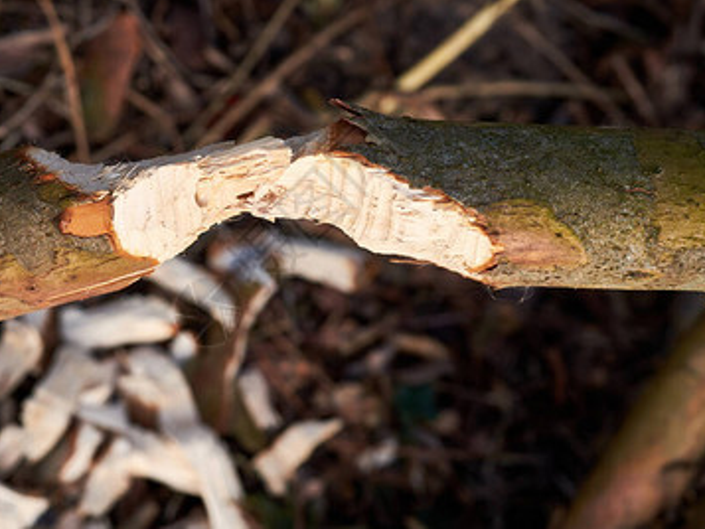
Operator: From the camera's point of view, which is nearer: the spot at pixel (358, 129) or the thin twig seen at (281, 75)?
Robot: spot at pixel (358, 129)
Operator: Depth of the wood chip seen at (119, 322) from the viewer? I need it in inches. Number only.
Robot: 24.3
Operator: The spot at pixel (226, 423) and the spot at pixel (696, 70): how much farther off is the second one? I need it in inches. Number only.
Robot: 3.8
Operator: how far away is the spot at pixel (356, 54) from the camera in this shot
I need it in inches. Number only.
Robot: 28.4
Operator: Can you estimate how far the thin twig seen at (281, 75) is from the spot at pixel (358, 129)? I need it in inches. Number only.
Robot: 10.6
